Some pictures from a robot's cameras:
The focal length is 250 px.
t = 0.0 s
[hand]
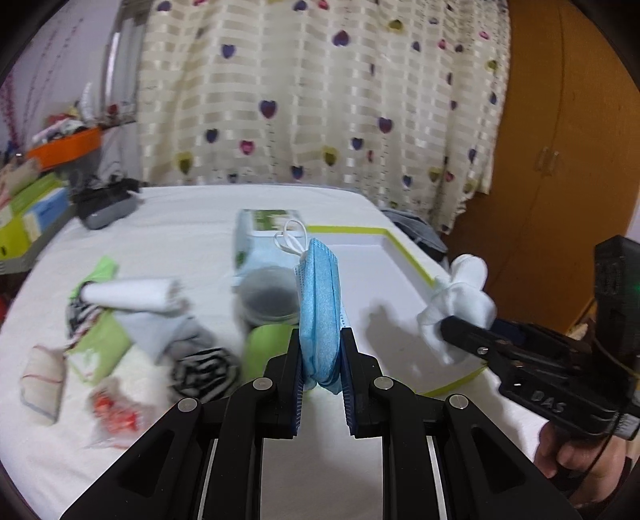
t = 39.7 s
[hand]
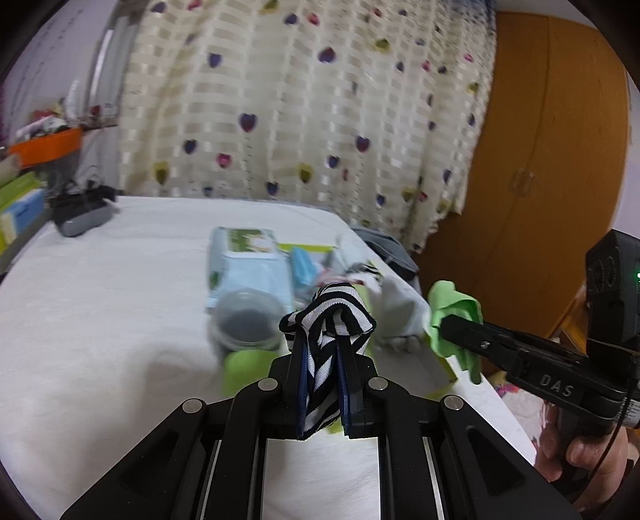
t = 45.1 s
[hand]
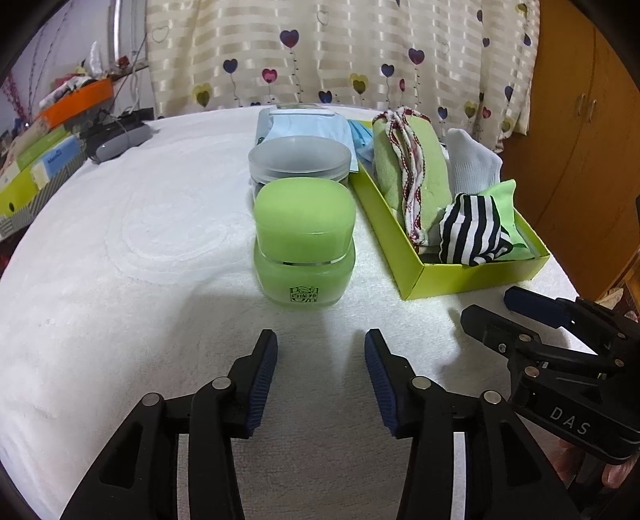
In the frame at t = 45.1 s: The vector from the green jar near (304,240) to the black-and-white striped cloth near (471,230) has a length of 11cm.
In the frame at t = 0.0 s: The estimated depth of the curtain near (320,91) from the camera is 62cm.
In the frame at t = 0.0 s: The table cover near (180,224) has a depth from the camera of 39cm.
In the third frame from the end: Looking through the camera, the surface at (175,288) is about 17cm away.
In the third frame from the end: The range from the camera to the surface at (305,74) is 54cm.
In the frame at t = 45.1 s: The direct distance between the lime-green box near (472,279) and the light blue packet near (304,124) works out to 19cm.
